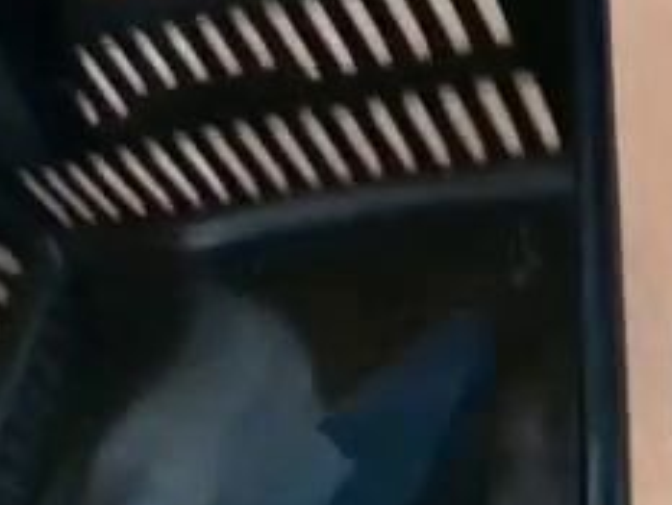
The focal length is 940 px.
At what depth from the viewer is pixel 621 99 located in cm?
30.1

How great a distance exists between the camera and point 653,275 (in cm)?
29.3

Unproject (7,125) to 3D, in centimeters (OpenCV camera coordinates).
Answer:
(-5.6, -2.3, 17.5)

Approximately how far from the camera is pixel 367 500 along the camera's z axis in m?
0.066

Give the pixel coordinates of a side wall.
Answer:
(581, 168)

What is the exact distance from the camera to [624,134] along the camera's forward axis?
0.983 ft

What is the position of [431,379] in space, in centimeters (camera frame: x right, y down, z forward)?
(0.9, 1.2, 8.6)

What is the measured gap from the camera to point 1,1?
0.154 m

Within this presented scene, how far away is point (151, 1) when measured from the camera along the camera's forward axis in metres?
0.163

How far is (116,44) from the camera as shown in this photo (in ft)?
0.559

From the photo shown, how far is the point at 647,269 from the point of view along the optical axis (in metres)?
0.294
